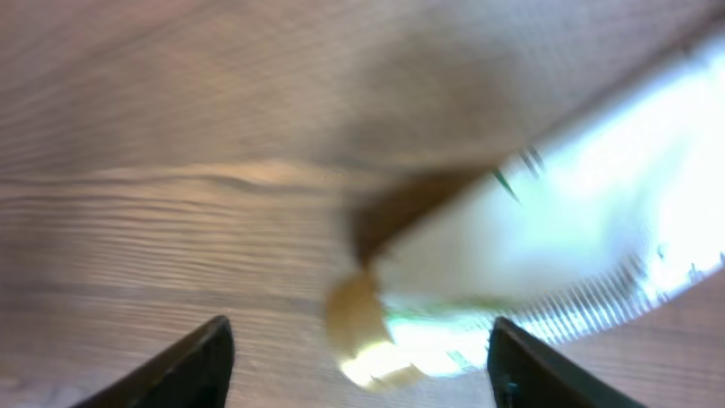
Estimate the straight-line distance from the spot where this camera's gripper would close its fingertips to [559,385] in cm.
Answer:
4.8

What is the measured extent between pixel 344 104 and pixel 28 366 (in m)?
0.33

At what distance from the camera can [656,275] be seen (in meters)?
0.14

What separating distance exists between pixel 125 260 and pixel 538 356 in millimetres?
230

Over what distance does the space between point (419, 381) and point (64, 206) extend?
0.23 meters

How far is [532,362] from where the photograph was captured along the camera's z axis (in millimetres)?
70

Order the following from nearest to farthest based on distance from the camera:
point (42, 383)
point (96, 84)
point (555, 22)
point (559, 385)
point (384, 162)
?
point (559, 385)
point (555, 22)
point (384, 162)
point (96, 84)
point (42, 383)

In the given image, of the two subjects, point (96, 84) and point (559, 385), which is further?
point (96, 84)

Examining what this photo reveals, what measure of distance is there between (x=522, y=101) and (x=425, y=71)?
38 millimetres

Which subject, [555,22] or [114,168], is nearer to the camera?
[555,22]

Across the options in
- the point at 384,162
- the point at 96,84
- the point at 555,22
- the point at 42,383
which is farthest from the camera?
the point at 42,383

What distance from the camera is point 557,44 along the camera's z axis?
0.13 meters

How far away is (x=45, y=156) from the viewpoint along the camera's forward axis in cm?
21.1

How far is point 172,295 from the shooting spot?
8.55 inches

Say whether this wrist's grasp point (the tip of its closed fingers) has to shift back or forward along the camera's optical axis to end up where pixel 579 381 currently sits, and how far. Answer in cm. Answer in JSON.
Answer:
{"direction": "back", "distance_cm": 3.3}

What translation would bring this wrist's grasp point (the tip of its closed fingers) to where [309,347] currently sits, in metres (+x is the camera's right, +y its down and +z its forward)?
(-0.027, 0.045, 0.106)

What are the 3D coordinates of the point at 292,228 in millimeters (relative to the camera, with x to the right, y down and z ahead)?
(-33, 13, 181)

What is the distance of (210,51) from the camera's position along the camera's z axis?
0.539 feet

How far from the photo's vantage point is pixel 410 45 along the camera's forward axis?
5.58 inches

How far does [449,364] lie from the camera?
0.13 metres

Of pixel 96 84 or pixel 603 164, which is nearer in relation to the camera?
pixel 603 164

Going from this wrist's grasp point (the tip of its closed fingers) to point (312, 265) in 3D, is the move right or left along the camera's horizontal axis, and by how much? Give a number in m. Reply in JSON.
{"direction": "left", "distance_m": 0.023}

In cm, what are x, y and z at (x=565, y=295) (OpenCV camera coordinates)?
(7.9, 3.5, 13.9)

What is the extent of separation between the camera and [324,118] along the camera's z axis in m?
0.16

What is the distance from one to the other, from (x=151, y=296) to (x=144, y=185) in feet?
0.23

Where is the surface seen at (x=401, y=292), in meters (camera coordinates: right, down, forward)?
(0.016, 0.034, 0.138)

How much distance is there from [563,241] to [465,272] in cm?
3.9
